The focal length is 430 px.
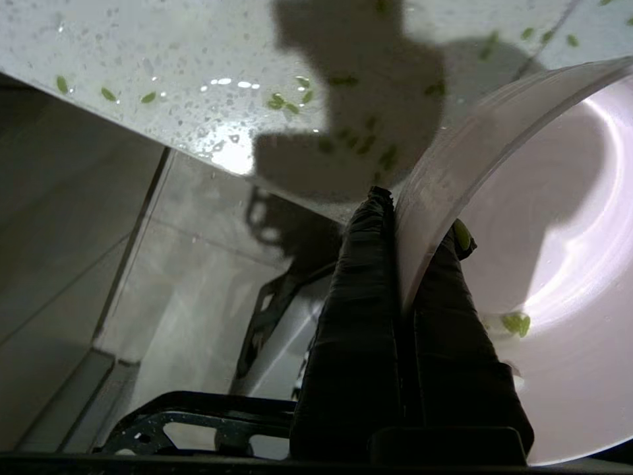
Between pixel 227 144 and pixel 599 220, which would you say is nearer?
pixel 599 220

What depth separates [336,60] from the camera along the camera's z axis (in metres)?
0.248

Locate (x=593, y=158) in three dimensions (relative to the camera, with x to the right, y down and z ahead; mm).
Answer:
(100, -29, 147)

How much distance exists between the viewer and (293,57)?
244 mm

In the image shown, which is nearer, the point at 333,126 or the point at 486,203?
the point at 486,203

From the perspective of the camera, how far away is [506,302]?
0.172m

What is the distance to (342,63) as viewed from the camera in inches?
9.79

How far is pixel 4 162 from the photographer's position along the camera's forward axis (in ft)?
1.286

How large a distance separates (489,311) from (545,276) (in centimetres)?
2.7

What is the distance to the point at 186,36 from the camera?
234 millimetres

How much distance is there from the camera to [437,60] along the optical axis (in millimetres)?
255

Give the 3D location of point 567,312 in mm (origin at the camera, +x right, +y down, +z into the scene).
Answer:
(105, 31, 170)

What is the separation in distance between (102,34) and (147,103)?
38mm

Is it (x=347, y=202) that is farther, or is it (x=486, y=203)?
(x=347, y=202)

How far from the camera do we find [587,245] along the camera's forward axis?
16.3cm

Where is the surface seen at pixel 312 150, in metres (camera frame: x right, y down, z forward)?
(-0.002, -0.053, 0.261)

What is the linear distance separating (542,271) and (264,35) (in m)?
0.188

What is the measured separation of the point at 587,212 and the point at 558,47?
0.523 feet

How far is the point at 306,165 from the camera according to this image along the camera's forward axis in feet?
0.862

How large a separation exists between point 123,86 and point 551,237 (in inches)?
8.81

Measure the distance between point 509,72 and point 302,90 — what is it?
131mm
